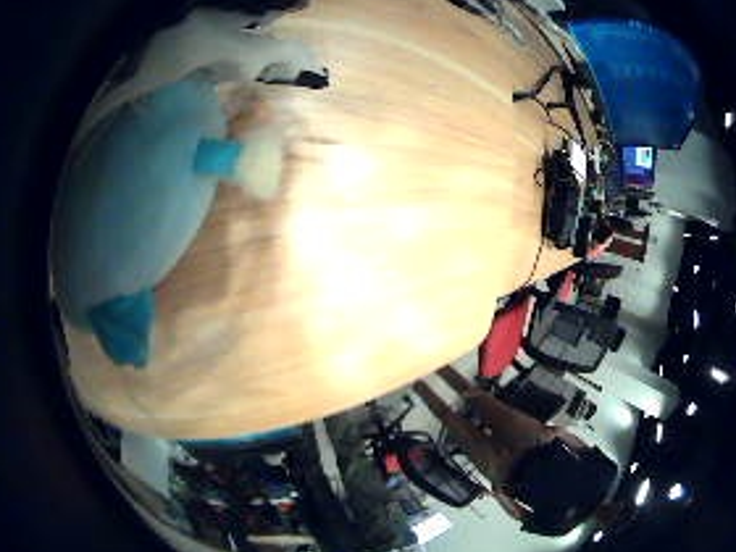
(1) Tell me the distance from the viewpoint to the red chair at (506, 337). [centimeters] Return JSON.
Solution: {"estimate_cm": 83.5}
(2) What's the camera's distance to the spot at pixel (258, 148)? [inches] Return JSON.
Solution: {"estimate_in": 3.6}
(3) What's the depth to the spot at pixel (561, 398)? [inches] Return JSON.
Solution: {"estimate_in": 43.9}
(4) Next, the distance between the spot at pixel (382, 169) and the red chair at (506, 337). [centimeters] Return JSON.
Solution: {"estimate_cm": 107.3}
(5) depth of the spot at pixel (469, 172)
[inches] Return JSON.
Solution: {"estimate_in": 5.7}
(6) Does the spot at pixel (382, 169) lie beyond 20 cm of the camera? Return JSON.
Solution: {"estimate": false}
